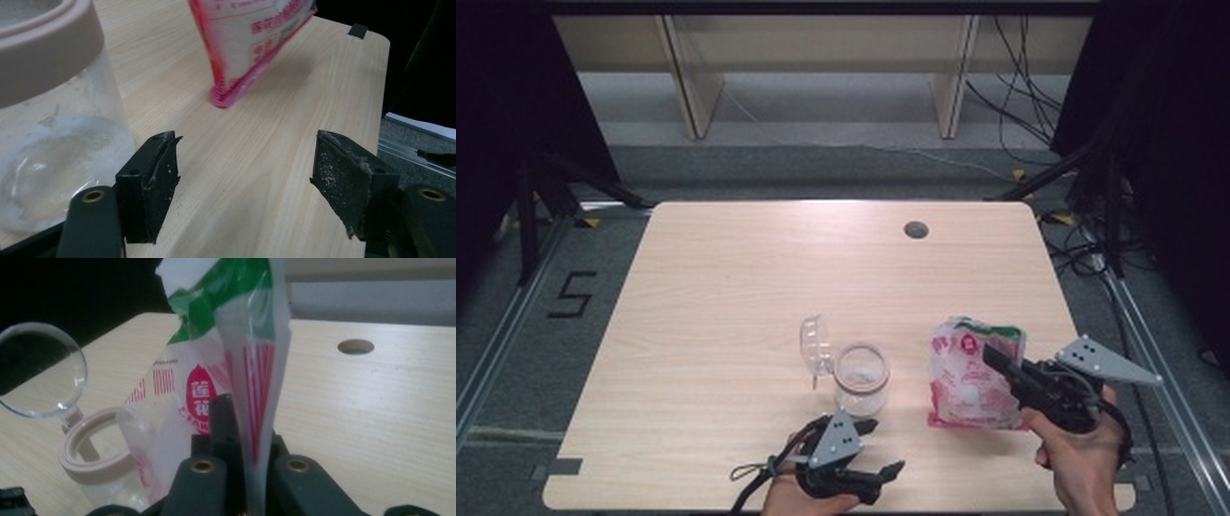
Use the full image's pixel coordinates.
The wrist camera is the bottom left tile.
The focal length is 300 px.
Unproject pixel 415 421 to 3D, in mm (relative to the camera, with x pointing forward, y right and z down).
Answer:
(317, 192, 36)

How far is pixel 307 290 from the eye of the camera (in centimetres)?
228.0

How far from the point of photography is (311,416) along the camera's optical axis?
347 mm

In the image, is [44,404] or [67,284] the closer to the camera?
[44,404]

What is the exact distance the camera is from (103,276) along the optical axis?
1.057 meters

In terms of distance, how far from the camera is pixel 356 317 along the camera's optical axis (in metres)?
1.787

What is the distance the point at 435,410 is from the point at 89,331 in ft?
3.356

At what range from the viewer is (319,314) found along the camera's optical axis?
1906mm

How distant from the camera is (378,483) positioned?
26.6 centimetres

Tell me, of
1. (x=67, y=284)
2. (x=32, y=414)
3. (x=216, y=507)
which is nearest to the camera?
(x=216, y=507)

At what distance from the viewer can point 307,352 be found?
46.1 cm

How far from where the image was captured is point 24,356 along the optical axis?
0.230 metres

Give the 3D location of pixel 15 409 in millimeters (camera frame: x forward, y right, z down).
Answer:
(220, -169, 18)

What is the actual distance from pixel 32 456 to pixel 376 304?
1.989 meters

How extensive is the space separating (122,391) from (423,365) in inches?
16.51

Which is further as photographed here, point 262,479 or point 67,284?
point 67,284

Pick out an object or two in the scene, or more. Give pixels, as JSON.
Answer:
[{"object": "bag", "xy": [216, 382]}, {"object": "jar", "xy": [95, 454]}]

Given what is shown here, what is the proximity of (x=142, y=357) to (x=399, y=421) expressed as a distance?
1.360ft
